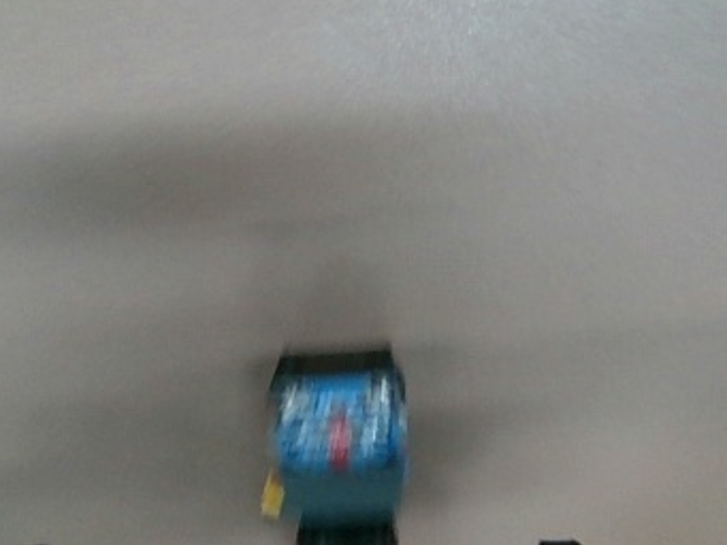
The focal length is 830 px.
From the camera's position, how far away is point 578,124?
0.216 m

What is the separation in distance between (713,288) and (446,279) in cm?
7.4

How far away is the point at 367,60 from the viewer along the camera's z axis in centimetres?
21.1

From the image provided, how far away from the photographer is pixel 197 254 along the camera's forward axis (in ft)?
0.733

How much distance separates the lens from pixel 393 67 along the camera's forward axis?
0.695ft

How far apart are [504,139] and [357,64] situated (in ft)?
0.141

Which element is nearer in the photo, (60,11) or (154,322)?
(60,11)

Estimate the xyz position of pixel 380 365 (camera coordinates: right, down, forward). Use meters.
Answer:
(0.004, 0.025, 0.224)

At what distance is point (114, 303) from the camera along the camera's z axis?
0.227 metres

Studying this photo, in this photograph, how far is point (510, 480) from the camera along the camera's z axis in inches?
9.49

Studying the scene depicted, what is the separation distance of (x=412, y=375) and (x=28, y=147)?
0.121 metres

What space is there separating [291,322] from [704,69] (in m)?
0.128

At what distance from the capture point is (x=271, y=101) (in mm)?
214

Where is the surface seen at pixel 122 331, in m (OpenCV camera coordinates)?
(-0.067, 0.016, 0.229)

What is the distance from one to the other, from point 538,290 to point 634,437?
53 mm

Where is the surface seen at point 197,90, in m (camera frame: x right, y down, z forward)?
(-0.043, -0.047, 0.213)

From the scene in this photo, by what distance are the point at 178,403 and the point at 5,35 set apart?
109 mm

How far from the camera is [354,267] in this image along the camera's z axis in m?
0.225

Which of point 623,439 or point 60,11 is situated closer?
point 60,11

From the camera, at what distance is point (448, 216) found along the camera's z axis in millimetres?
222
